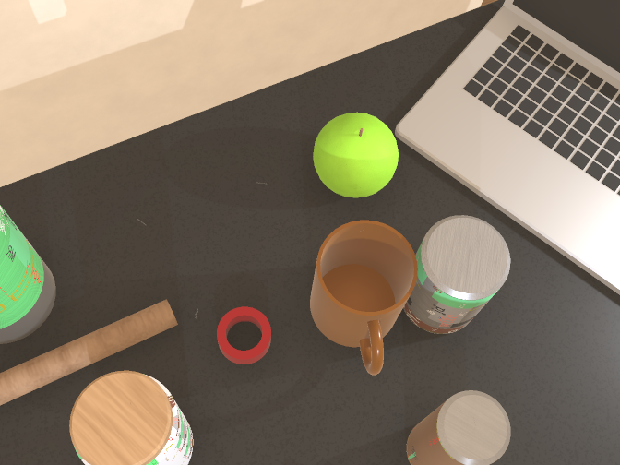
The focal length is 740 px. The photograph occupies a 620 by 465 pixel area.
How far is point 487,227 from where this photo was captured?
0.607m

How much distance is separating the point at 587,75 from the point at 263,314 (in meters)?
0.439

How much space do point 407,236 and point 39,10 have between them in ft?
1.795

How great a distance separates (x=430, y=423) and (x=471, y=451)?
0.143 feet

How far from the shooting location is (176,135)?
2.461ft

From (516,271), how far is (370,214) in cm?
15.1

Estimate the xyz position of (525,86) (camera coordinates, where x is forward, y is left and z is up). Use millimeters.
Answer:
(782, -229, 155)

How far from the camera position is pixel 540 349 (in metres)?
0.682

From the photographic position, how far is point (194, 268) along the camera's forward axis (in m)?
0.696

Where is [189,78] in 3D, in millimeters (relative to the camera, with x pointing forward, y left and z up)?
(1185, 191, 244)

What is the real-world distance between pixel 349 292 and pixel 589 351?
231 millimetres

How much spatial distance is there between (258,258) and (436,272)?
18.8 centimetres

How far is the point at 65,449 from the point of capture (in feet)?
2.056

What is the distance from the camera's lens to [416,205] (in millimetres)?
734

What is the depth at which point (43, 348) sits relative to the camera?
65.9 cm

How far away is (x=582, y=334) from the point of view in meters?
0.690

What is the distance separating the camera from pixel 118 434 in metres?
0.496

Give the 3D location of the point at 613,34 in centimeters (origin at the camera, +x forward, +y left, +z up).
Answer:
(76.4, -31.6, 20.6)
